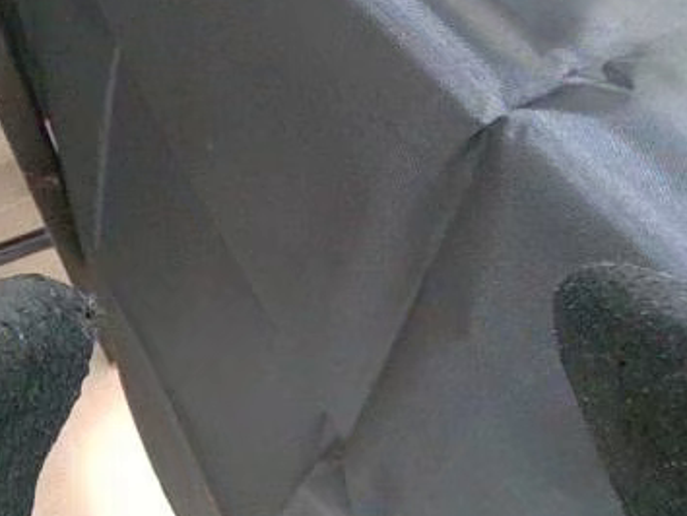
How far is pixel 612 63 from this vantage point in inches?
6.39

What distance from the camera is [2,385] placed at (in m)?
0.075

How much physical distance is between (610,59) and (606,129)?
0.017 m

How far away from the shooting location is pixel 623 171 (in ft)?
0.493

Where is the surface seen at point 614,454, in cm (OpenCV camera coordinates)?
(3.1, 2.3, 9.6)

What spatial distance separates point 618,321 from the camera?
0.093 metres

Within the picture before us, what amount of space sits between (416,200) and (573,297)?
0.302ft

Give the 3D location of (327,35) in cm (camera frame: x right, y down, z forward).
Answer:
(-0.4, -5.6, 20.0)

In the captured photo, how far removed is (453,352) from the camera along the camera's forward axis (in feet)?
0.667

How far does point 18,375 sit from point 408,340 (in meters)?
0.151

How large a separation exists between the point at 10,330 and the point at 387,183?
130 millimetres

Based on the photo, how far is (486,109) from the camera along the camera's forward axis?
0.540 feet

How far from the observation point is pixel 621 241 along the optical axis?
0.486 feet

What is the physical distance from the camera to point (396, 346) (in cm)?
22.7

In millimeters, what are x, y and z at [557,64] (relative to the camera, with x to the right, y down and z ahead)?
(43, -39, 165)

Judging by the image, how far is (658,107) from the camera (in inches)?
6.10
